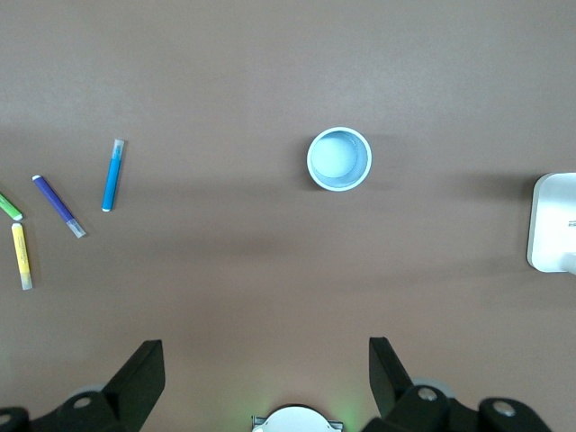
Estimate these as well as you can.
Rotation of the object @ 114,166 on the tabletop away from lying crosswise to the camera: 73 deg
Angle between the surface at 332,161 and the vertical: 89 deg
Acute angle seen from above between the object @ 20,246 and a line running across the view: 89 deg
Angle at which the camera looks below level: 76 deg
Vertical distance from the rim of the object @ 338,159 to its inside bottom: 0.09 m
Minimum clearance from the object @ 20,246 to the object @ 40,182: 0.08 m
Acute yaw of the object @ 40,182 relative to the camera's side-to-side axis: 58 deg
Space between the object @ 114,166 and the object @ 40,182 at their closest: 0.06 m
